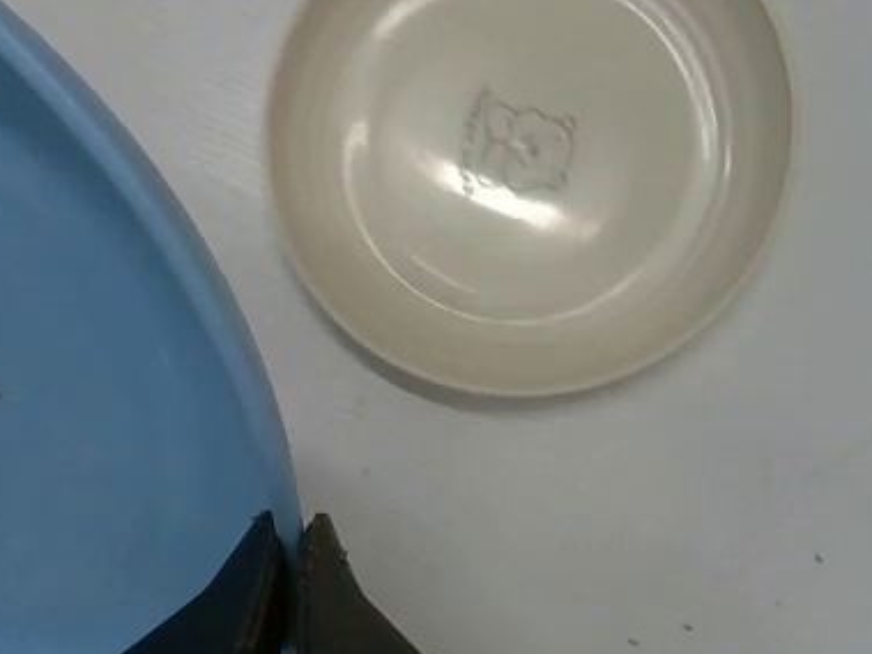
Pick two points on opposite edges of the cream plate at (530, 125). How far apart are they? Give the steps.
True span: about 20.6 cm
Edge pixels: (268, 135), (790, 135)
Span in pixels = 790 - 268 = 522 px
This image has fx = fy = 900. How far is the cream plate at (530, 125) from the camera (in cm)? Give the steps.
Distance = focal length * true span / span in pixels = 900 * 20.6 / 522 = 35.5 cm
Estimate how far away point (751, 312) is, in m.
0.35
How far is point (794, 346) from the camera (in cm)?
35.1
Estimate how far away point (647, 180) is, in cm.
35.5
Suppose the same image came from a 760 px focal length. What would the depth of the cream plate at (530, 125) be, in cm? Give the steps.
Distance = focal length * true span / span in pixels = 760 * 20.6 / 522 = 30.0 cm
